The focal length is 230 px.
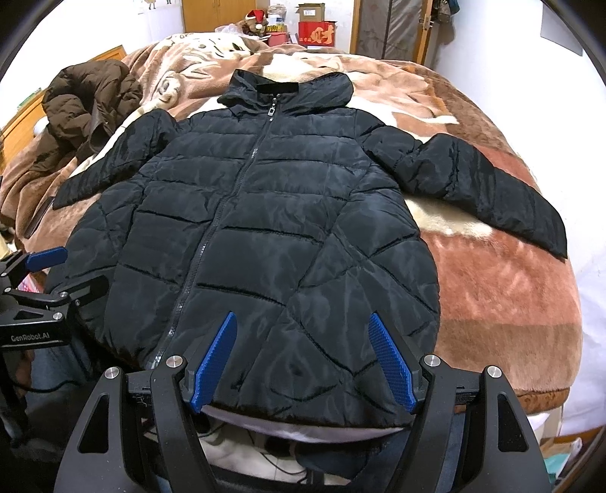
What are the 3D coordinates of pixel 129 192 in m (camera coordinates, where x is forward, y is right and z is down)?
(0.289, -0.276, -0.101)

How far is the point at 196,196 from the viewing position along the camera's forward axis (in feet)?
1.008

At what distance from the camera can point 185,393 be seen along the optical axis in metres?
0.061

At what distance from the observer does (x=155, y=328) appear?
0.656ft

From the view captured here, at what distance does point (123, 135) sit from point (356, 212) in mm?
550

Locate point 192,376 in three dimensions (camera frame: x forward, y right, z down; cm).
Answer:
(6.8, -3.8, 4.3)

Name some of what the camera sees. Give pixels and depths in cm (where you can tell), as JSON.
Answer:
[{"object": "brown fleece blanket", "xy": [492, 284], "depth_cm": 24.3}, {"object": "black quilted puffer jacket", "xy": [257, 227], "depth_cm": 27.0}, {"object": "brown coat", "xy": [87, 110]}]

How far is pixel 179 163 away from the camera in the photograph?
0.351m

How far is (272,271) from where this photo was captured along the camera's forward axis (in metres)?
0.235

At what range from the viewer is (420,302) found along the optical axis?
7.45 inches

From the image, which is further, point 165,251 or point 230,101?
point 230,101

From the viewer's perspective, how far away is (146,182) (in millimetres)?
321

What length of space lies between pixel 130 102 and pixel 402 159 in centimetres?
87.0

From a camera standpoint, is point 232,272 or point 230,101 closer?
point 232,272

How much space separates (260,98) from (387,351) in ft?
1.727

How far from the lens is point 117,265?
0.234m

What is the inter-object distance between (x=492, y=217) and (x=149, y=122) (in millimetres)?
687

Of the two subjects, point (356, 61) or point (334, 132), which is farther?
point (356, 61)
